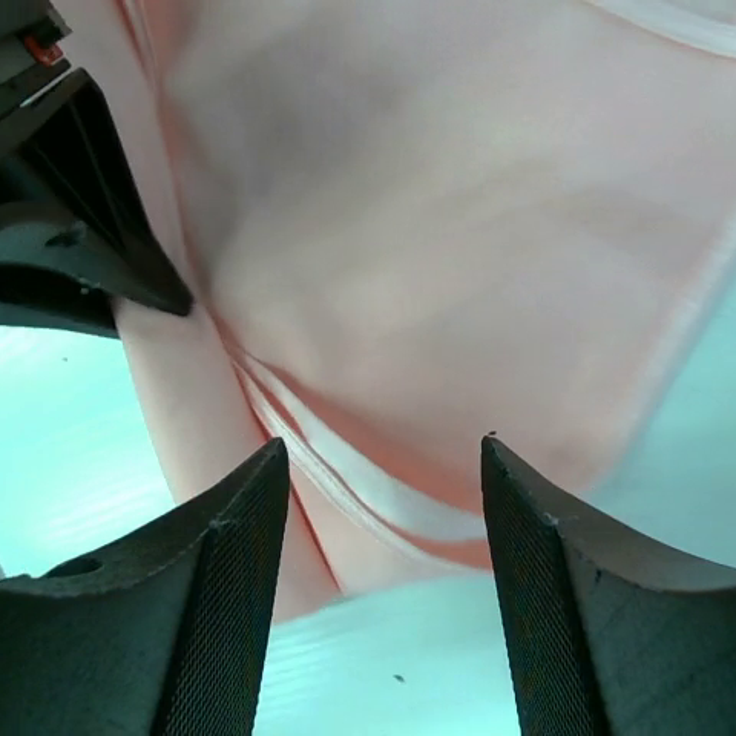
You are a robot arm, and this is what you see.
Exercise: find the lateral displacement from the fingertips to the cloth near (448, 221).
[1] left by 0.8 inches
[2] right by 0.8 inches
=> 2
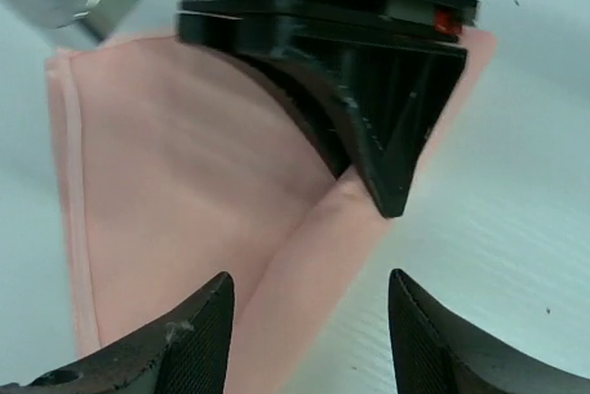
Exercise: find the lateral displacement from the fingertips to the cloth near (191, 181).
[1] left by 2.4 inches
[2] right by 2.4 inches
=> 1
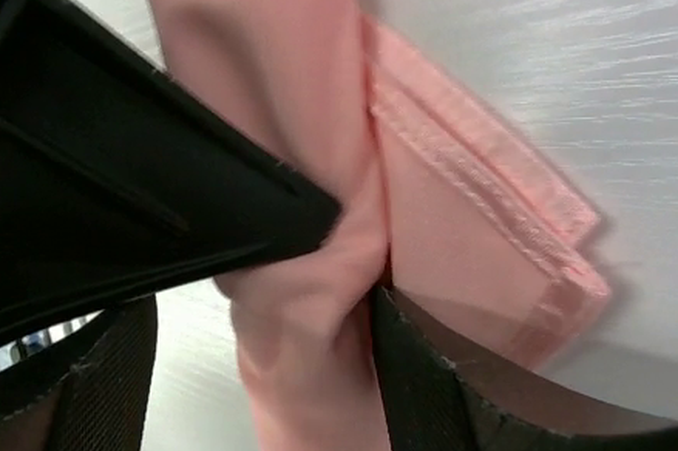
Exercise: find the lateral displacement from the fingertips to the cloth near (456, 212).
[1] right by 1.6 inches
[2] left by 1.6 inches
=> 1
